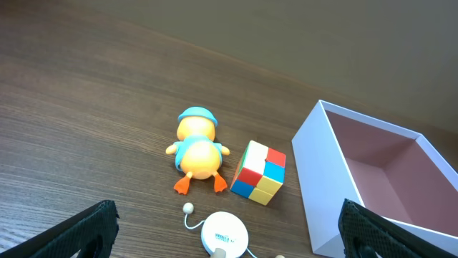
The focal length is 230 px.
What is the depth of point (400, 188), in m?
0.384
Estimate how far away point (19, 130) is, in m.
0.264
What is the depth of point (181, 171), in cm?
29.2
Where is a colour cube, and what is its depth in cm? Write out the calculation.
Location: (260, 172)
Edge pixels: (250, 198), (271, 148)
Apparent size = sqrt((271 - 250)^2 + (198 - 148)^2) = 54 px
Real size ≈ 6.7 cm
Depth = focal length * real size / apparent size = 230 * 6.7 / 54 = 28.5 cm
